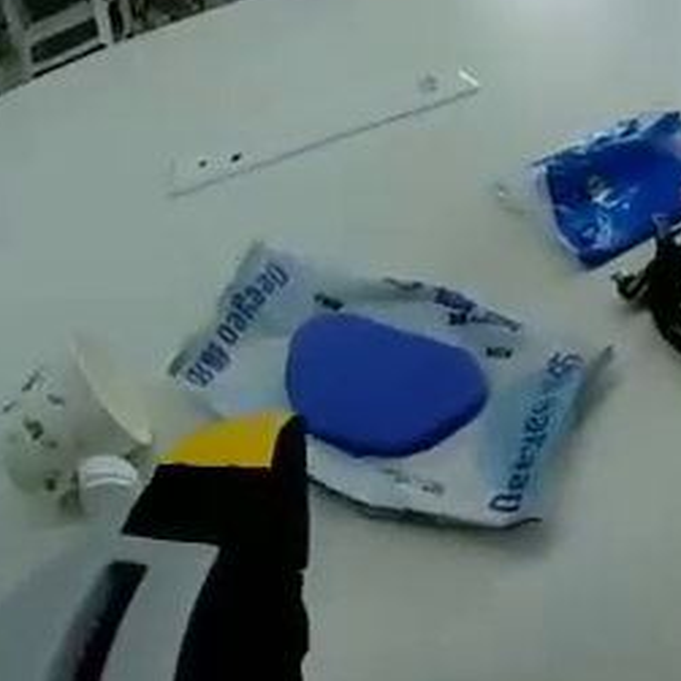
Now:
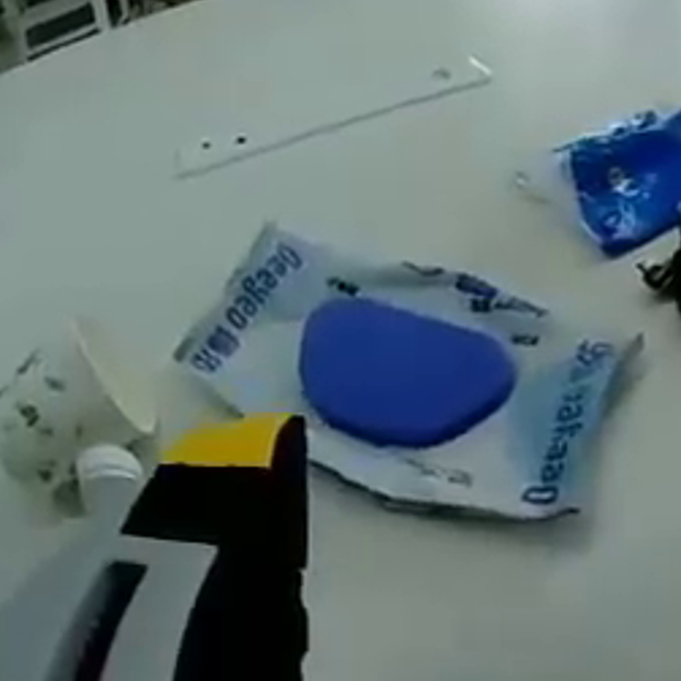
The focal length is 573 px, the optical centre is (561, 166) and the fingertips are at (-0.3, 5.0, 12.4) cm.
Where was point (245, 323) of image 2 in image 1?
[235, 339]
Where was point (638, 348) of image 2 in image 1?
[608, 360]
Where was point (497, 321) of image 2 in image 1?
[473, 334]
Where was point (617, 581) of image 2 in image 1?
[588, 587]
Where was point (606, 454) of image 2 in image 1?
[574, 464]
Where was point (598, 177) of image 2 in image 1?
[576, 189]
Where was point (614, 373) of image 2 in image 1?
[582, 385]
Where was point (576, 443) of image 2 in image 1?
[542, 453]
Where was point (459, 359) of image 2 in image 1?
[436, 372]
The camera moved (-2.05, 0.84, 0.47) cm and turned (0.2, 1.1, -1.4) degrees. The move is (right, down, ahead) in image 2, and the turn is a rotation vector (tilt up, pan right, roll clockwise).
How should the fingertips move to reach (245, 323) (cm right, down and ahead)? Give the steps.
Same point in image 1: (235, 339)
Lens distortion: too large to triangulate
Depth ~ 25.9 cm
Right of the camera ~ -16.6 cm
Down from the camera ~ 8.2 cm
From the fingertips = (right, down, depth) - fingertips = (-16.6, 8.2, 25.9) - (-0.3, 5.0, 12.4) = (-16.3, 3.2, 13.5) cm
If I closed now, would that point be between the fingertips? no
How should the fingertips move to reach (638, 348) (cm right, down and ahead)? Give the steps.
Same point in image 1: (608, 360)
Lens distortion: small
With the camera's turn undone = (608, 360) rotated by (-0.2, -1.1, 1.4) degrees = (592, 363)
Parallax in x = 592 - 638 = -46 px
Pixels from centre = 592 - 561 = 31 px
Depth = (focal length * move right - pixels from centre * move ahead) / parallax = (573 * (-2.05) - 31 * 0.47) / (-46) = (-1174.65 - 14.57) / (-46) = -1189.22 / (-46) = 25.9 cm
Right of the camera ~ 3.6 cm
Down from the camera ~ 8.6 cm
From the fingertips = (right, down, depth) - fingertips = (3.6, 8.6, 25.9) - (-0.3, 5.0, 12.4) = (3.9, 3.6, 13.5) cm
If I closed now, would that point be between the fingertips? no
